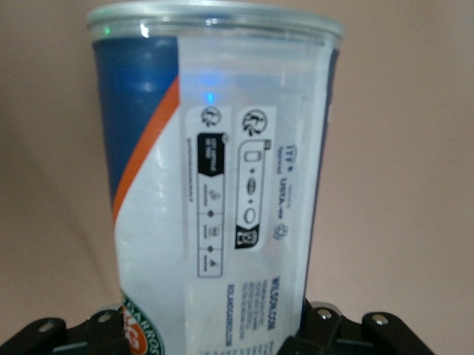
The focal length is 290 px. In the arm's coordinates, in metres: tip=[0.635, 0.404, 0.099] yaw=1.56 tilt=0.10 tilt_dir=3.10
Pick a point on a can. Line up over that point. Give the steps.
Can: at (214, 170)
Going straight down, the gripper lands at: (225, 240)
Error right in the image ~ 0.004 m
Error up in the image ~ 0.063 m
Image right, in the arm's axes = (cos(yaw), sin(yaw)) = (cos(1.56), sin(1.56)) = (0.011, 1.000)
Image up, in the arm's axes = (-sin(yaw), cos(yaw)) = (-1.000, 0.011)
Move = error right * image right + error up * image up = 0.004 * (0.011, 1.000) + 0.063 * (-1.000, 0.011) = (-0.063, 0.005) m
Target = tip + move = (0.635, 0.404) + (-0.063, 0.005) = (0.572, 0.409) m
Length of the move = sqrt((-0.063)**2 + 0.005**2) = 0.063 m
Lined up before the move (within 0.02 m)? 0.063 >= 0.02, so no
